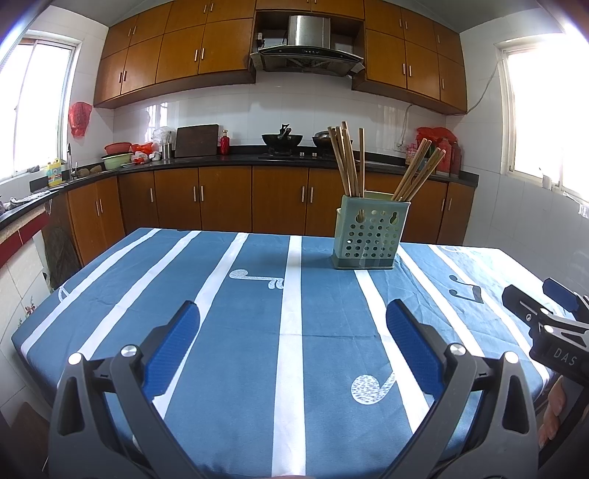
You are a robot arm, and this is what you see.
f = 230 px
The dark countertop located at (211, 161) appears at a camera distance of 1.39 meters.
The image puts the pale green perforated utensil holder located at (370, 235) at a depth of 0.39 meters.
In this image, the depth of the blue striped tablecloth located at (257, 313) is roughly 0.29 meters.
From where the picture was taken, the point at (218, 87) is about 1.62 meters away.
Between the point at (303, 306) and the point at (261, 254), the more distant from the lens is the point at (261, 254).
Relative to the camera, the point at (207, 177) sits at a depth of 1.40 meters.
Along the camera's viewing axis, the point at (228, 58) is 1.23 meters out.
